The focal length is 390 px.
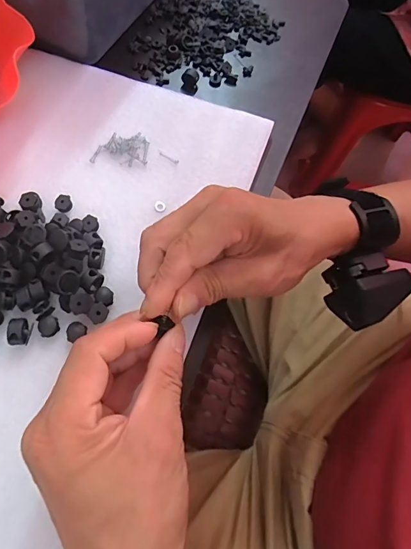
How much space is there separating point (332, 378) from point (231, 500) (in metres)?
0.147

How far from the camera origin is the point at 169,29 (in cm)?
40.2

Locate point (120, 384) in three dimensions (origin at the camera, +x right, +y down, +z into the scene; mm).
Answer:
(-53, 62, 255)

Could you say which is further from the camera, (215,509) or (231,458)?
(231,458)

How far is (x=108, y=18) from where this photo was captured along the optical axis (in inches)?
13.90

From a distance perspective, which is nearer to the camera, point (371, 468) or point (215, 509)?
point (371, 468)

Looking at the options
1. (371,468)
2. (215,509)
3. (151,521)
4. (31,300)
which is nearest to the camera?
(151,521)

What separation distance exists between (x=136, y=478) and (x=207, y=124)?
0.896 ft

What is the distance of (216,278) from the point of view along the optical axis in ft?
0.809

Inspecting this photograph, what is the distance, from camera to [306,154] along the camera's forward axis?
1.103 metres

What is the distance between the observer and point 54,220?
0.956ft

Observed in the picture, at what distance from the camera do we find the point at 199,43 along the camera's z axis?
391 millimetres

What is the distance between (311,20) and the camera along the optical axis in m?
0.416

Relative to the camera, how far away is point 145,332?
0.228m

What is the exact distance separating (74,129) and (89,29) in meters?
0.104

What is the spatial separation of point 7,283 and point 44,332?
0.042 metres

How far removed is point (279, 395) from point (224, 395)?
8.3cm

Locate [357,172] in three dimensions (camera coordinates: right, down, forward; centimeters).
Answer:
(56.8, -40.1, 151.9)

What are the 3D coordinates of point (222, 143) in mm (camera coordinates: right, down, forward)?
(16, -121, 344)

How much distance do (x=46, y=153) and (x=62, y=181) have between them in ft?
0.108

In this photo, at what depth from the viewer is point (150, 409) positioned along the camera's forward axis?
8.60 inches

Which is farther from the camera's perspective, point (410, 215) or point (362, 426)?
point (362, 426)

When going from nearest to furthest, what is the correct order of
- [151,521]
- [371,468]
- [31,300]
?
1. [151,521]
2. [31,300]
3. [371,468]
